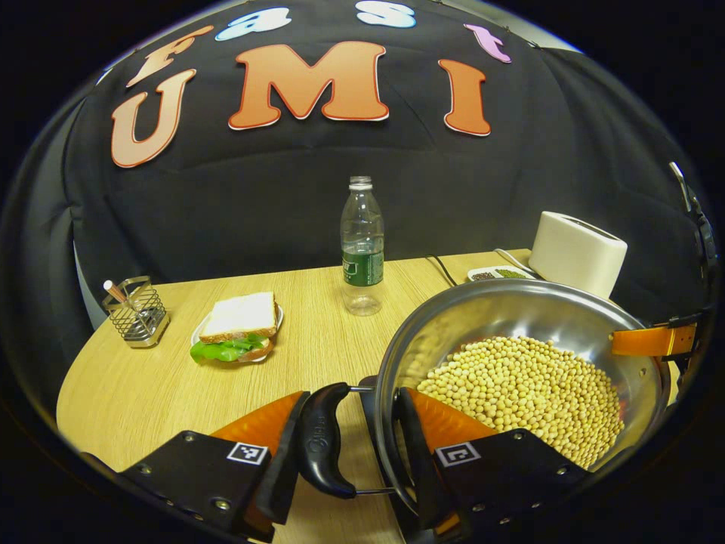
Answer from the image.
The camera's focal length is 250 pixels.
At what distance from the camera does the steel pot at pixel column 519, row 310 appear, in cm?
Looking through the camera, the steel pot at pixel column 519, row 310 is about 19.9 centimeters away.

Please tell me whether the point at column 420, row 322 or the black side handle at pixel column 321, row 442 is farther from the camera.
Checking the point at column 420, row 322 against the black side handle at pixel column 321, row 442, the farther from the camera turns out to be the point at column 420, row 322.

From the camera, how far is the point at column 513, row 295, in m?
The point at column 513, row 295 sits 0.193 meters from the camera.

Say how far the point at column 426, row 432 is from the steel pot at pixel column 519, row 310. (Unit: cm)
The distance from the point at column 426, row 432 to the steel pot at pixel column 519, row 310 is 18.0 centimeters.

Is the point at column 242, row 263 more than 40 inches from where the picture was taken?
nope

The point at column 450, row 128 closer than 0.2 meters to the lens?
nope

